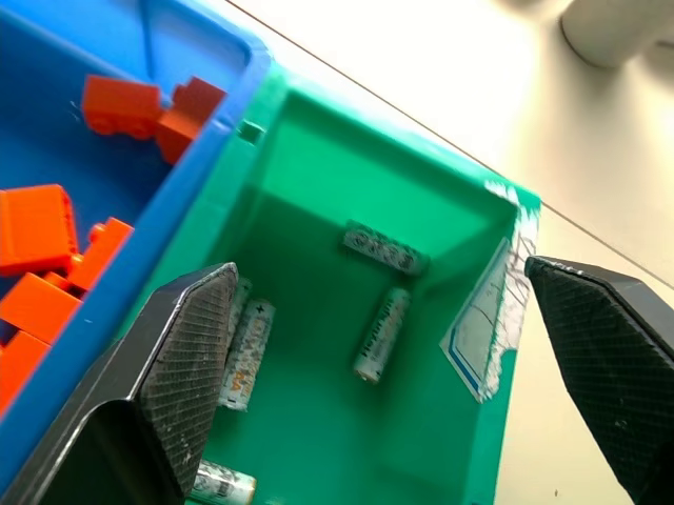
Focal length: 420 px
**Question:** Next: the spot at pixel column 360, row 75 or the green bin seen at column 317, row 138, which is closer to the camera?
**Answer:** the green bin seen at column 317, row 138

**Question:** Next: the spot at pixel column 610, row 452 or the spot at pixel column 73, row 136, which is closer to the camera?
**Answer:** the spot at pixel column 610, row 452

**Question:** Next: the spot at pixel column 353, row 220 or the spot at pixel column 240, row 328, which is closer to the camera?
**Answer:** the spot at pixel column 240, row 328

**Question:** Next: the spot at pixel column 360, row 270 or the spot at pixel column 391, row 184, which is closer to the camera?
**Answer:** the spot at pixel column 391, row 184

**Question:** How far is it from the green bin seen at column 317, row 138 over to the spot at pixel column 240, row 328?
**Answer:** 8.8 centimeters

